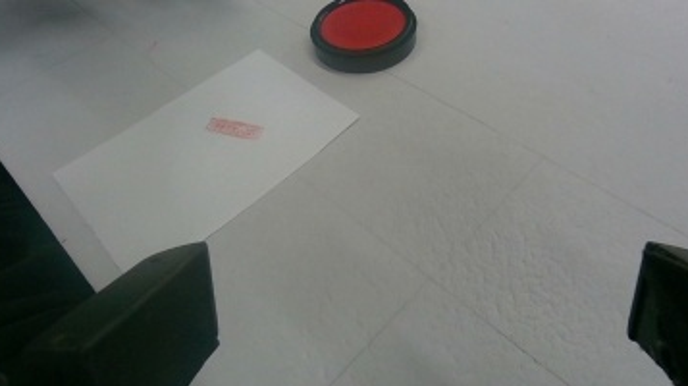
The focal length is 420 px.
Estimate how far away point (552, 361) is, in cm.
16.5
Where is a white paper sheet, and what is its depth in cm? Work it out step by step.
Pixel: (157, 188)
Edges: (93, 227), (319, 90)
Size in the image = √((319 - 93)² + (227 - 90)²) = 264 px
Actual size ≈ 14.5 cm
Depth = focal length × actual size / size in the image = 420 × 14.5 / 264 = 23.1 cm
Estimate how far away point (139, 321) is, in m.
0.064
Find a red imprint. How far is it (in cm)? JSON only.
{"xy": [238, 130], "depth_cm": 24.4}
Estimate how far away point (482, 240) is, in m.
0.195
